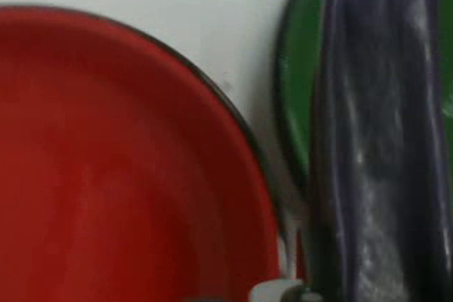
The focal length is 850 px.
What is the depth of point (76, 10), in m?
0.37
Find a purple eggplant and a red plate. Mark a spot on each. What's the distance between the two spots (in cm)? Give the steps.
Purple eggplant: pixel (378, 244), depth ≈ 16.5 cm
Red plate: pixel (81, 185), depth ≈ 36.7 cm
Difference across the image ≈ 9.7 cm
Depth difference = 36.7 − 16.5 = 20.2 cm
Distance = √(difference across the image² + depth difference²) = √(9.7² + 20.2²) = 22.4 cm
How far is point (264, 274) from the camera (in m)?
0.33
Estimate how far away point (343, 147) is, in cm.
17.1
